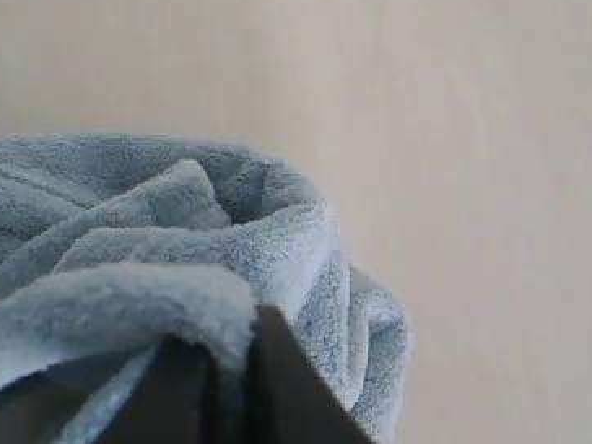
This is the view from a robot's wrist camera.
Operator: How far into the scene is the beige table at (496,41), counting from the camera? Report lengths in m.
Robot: 0.535
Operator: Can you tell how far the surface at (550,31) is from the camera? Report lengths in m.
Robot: 0.562
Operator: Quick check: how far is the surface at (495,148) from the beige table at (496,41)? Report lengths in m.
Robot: 0.083
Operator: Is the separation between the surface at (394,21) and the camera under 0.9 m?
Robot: Yes.
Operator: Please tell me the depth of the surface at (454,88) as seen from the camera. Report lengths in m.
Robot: 0.503
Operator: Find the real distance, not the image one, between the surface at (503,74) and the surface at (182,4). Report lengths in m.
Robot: 0.218
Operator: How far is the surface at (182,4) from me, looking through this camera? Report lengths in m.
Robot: 0.435
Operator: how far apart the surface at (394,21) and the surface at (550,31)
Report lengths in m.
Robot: 0.129
